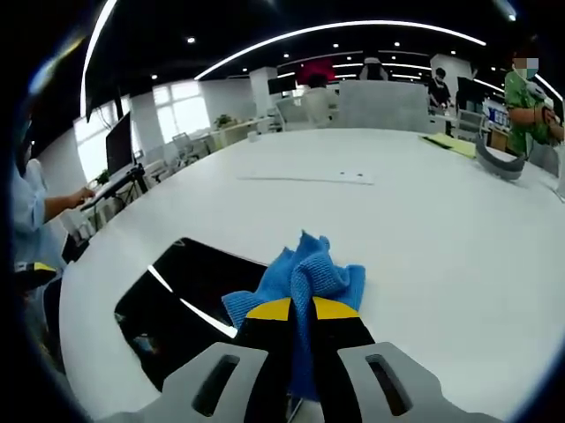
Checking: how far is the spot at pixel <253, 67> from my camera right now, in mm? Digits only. 4731
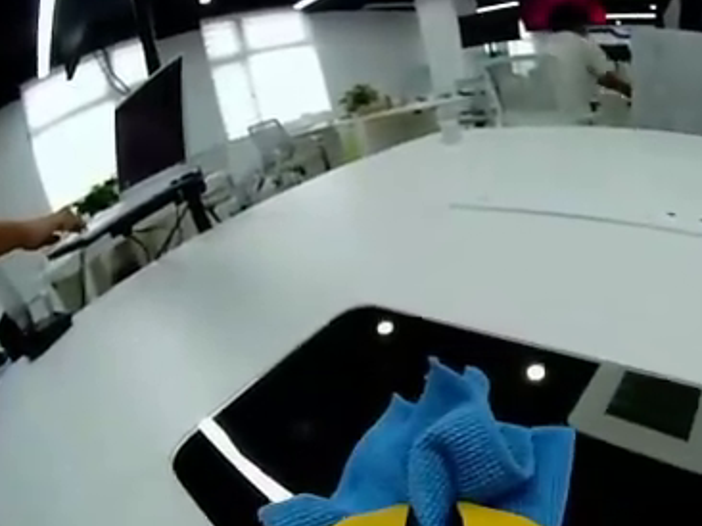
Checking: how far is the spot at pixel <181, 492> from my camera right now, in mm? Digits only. 167
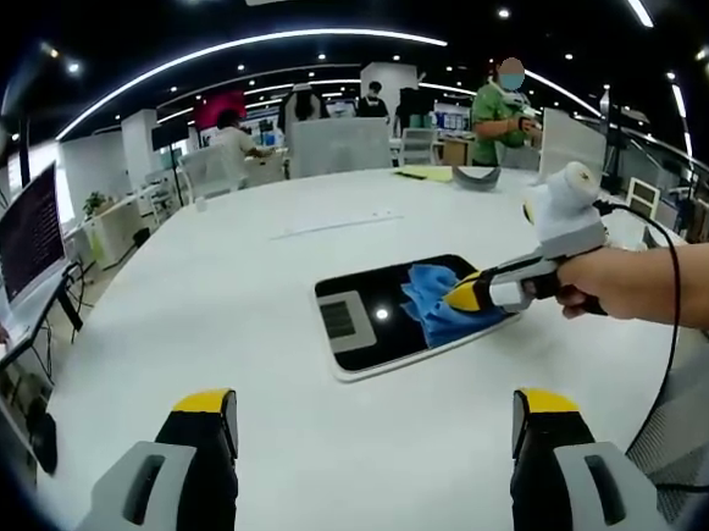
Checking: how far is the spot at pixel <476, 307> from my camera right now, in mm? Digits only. 242
